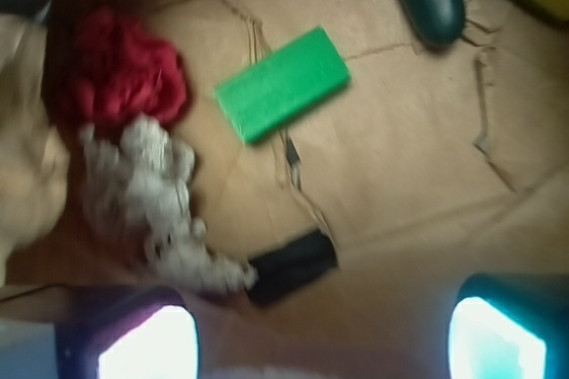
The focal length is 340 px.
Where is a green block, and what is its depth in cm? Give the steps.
Location: (268, 93)
Endpoints: (228, 118), (338, 53)
Apparent size = √((338 − 228)² + (118 − 53)²) = 128 px
Actual size ≈ 5.9 cm
Distance from the camera = focal length × actual size / apparent size = 340 × 5.9 / 128 = 15.7 cm
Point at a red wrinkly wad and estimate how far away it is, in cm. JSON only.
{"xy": [127, 75], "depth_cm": 14.2}
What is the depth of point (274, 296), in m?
0.17
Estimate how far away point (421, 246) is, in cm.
17.1
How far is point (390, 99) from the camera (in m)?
0.17
